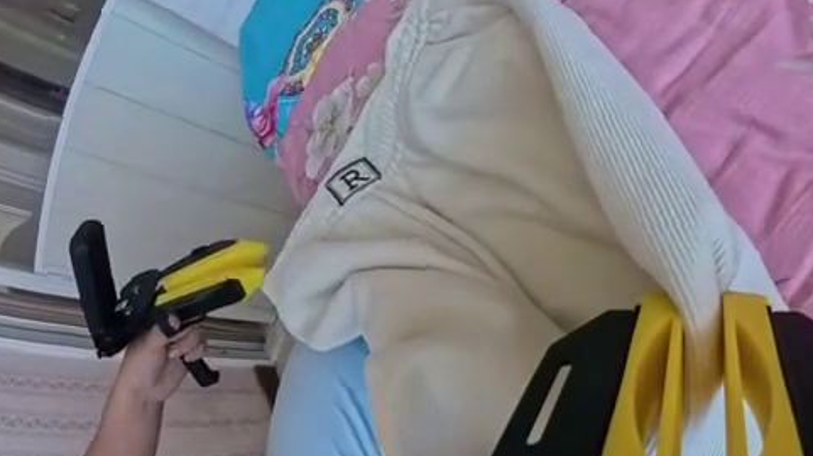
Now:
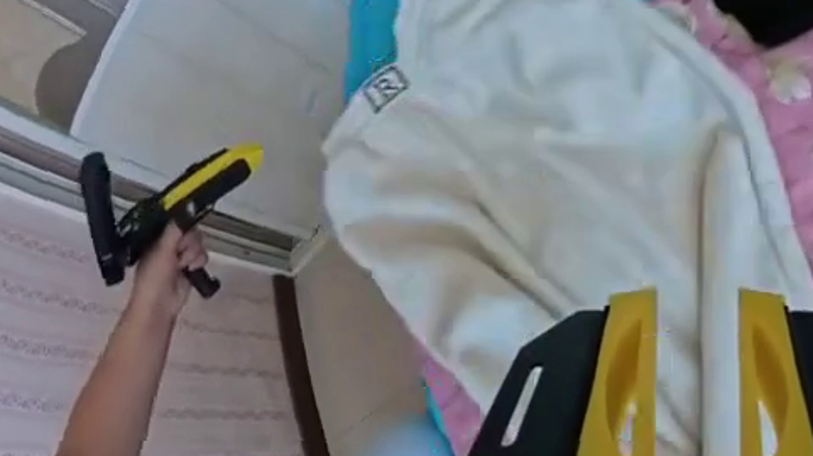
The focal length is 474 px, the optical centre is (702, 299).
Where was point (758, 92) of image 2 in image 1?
out of view
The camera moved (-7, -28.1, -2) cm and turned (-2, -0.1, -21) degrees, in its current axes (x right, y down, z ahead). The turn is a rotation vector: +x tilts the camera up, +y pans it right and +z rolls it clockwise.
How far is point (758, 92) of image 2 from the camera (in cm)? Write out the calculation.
Same point in image 1: out of view, so can't triangulate
Depth by eye: about 36.6 cm
